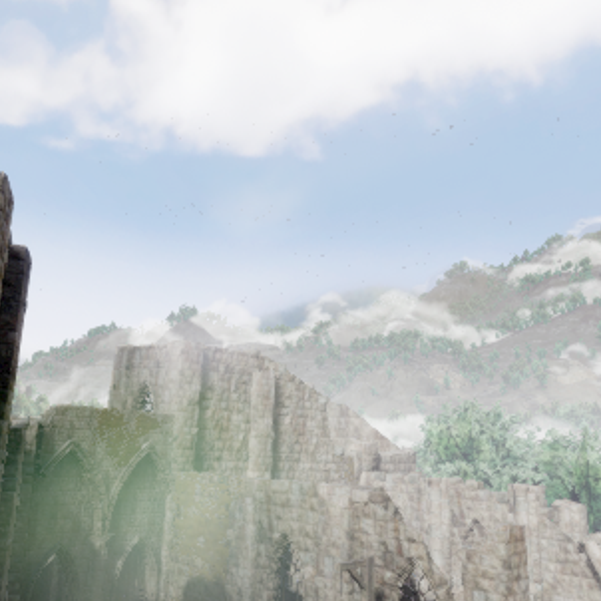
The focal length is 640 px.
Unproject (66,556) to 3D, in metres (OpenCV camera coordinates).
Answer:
(-9.14, 9.85, 24.21)

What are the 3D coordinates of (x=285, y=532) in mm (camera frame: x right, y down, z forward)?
(-716, 8615, 24294)

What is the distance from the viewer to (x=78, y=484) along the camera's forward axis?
25.0 metres

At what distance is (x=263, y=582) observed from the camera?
24.6 m

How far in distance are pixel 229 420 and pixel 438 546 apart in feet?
42.9

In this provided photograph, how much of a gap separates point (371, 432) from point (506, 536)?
26.9 metres

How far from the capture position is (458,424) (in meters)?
51.5

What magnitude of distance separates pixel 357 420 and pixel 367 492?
24558 mm

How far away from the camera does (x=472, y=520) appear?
114 feet

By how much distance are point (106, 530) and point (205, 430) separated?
693 cm

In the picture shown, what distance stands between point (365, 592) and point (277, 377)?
1654 centimetres

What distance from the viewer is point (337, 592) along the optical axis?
21.9 meters

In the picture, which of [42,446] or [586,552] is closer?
[42,446]

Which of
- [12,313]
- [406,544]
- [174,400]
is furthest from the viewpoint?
[174,400]

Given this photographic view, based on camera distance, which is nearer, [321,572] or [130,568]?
[321,572]

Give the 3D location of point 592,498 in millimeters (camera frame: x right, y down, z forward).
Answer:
(17035, 11701, 40758)

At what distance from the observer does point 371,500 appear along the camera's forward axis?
73.1 ft

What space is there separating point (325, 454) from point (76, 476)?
53.0 ft

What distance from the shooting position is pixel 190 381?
3013 cm

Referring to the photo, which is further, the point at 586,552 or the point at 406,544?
the point at 586,552

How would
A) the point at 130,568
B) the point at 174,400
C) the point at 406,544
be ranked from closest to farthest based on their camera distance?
the point at 406,544 < the point at 130,568 < the point at 174,400

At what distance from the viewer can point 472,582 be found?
19.2m

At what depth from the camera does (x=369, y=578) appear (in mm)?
19606
